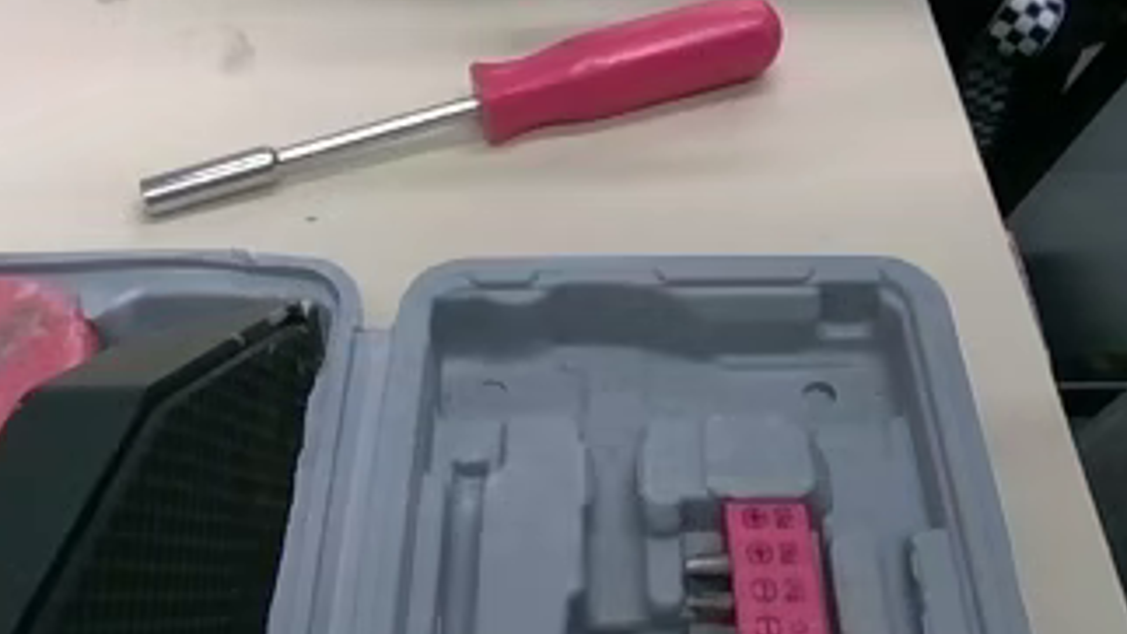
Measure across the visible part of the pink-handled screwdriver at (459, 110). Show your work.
True span ≈ 16.9 cm
Edge pixels: (140, 196), (779, 26)
Span in pixels = sqrt((779 - 140)^2 + (196 - 26)^2) = 661 px
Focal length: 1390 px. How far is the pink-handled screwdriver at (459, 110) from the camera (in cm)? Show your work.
Depth = focal length * true span / span in pixels = 1390 * 16.9 / 661 = 35.5 cm
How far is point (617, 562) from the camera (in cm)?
25.7
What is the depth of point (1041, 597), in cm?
27.0
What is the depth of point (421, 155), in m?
0.364
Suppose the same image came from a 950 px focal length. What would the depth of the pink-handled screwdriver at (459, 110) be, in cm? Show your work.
Depth = focal length * true span / span in pixels = 950 * 16.9 / 661 = 24.3 cm
